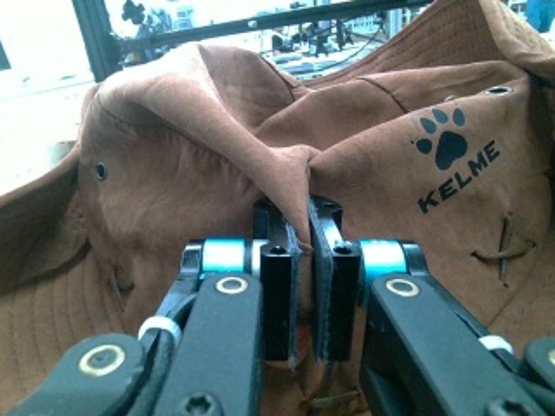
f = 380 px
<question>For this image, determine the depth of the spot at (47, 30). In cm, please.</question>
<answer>345.3</answer>
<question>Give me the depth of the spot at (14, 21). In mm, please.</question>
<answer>3143</answer>
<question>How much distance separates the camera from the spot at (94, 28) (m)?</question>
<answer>1.324</answer>
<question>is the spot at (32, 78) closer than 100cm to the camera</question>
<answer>nope</answer>
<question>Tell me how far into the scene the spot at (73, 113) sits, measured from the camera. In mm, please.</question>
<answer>3171</answer>
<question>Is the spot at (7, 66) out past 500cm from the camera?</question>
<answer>nope</answer>
